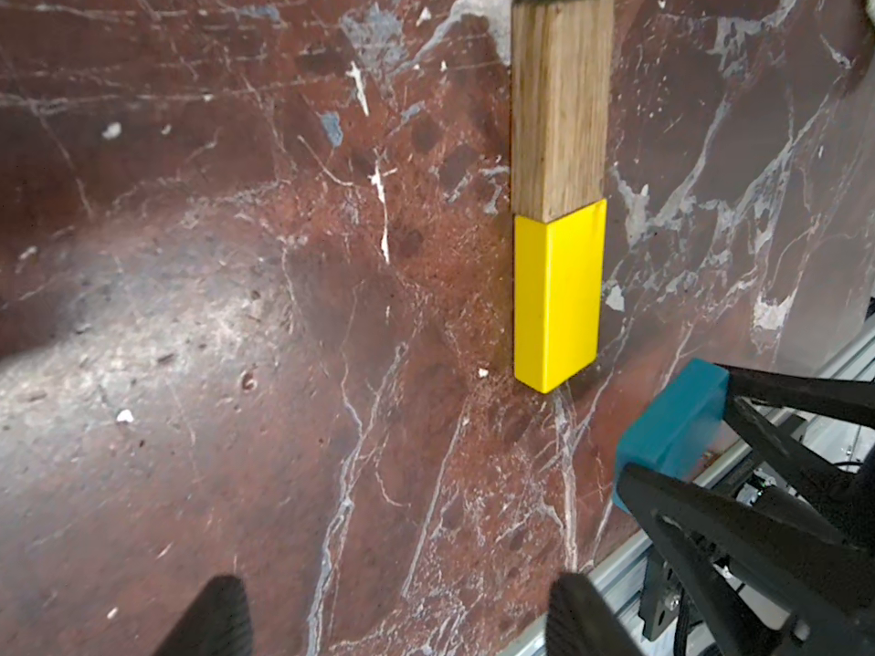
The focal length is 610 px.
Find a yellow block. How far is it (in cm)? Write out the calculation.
Location: (558, 252)
Endpoints: (555, 387), (560, 218)
Size in the image = √((560 − 555)² + (387 − 218)²) = 169 px
Real size ≈ 5.9 cm
Distance = focal length × real size / size in the image = 610 × 5.9 / 169 = 21.3 cm
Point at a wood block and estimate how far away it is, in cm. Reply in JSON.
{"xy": [564, 31], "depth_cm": 17.0}
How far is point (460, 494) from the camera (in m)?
0.225
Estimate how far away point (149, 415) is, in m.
0.140
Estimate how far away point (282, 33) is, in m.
0.135
